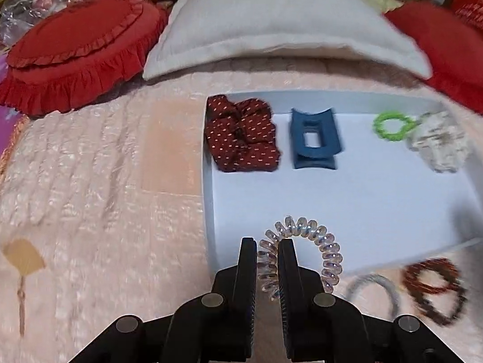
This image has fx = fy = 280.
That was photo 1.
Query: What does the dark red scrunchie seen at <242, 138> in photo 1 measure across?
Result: about 70mm
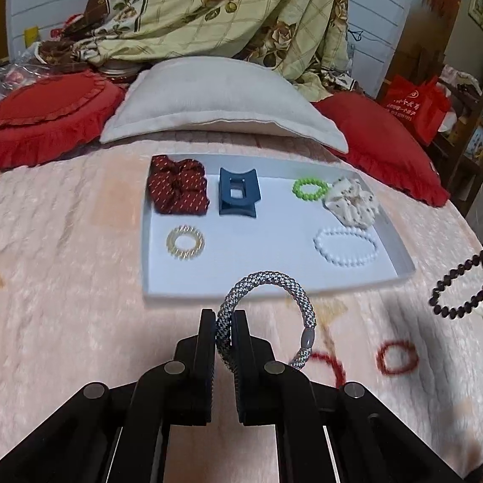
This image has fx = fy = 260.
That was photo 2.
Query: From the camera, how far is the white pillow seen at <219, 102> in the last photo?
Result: about 364mm
